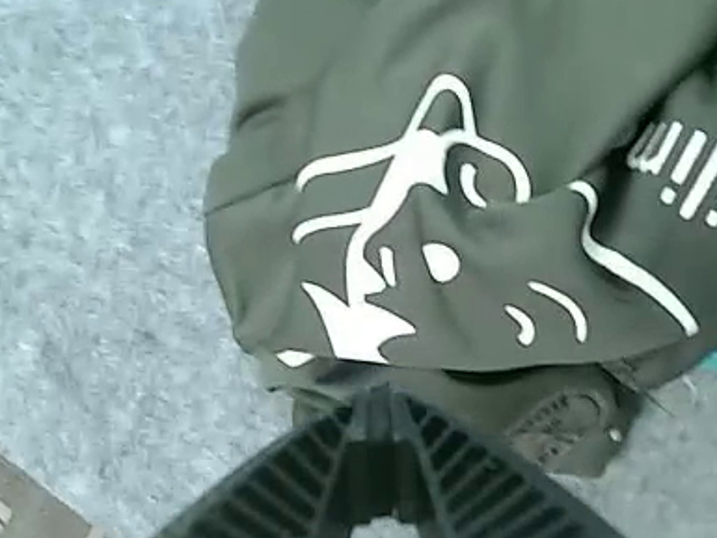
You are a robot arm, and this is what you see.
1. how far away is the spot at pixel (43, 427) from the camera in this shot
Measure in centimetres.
Looks like 35.0 cm.
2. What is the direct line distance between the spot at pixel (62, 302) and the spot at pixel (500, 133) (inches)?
Looks like 8.4 in.
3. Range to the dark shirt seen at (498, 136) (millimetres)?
207 mm or so.
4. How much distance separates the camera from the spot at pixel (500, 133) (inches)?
Somewhere near 8.1 in.
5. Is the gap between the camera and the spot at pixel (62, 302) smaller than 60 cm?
yes
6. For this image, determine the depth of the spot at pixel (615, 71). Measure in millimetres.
Roughly 191 mm from the viewpoint.
